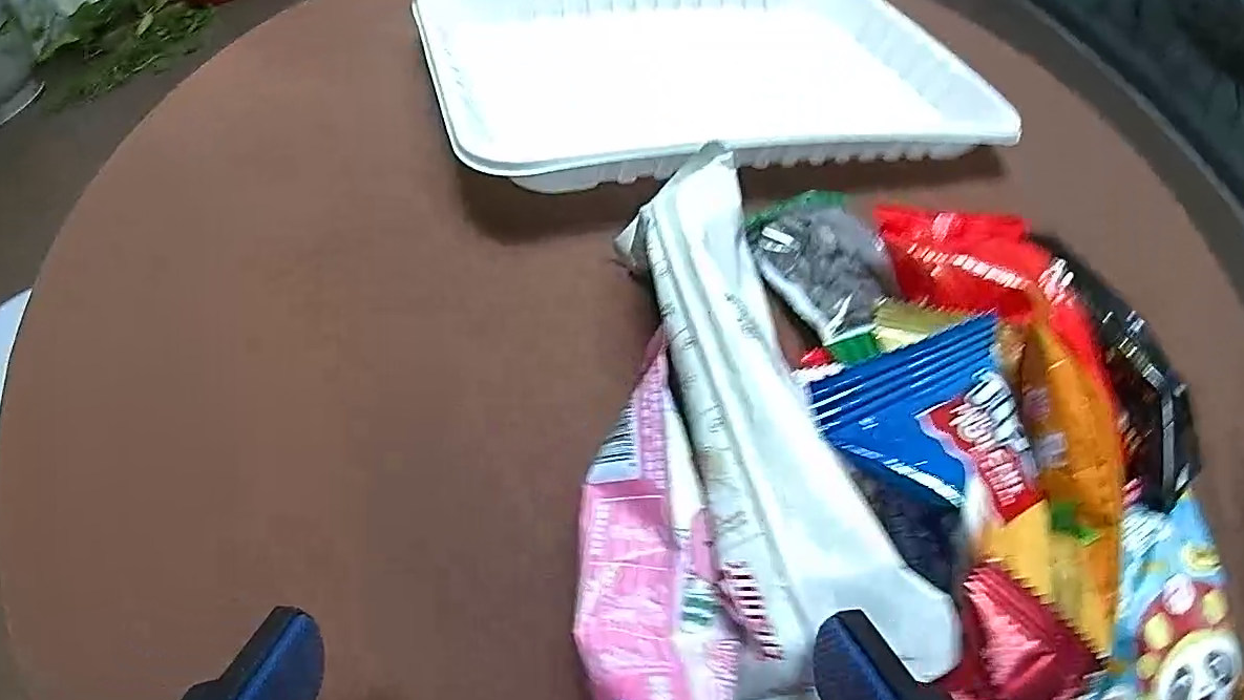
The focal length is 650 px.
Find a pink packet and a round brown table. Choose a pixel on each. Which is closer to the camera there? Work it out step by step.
Pink packet: at (640, 593), depth ≈ 14.3 cm
Round brown table: at (336, 417), depth ≈ 20.8 cm
Compare the depths: 14.3 < 20.8
Closer: pink packet
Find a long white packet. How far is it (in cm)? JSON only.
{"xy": [754, 448], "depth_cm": 14.5}
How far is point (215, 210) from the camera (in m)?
0.269
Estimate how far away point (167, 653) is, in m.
0.167
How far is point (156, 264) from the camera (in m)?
0.253
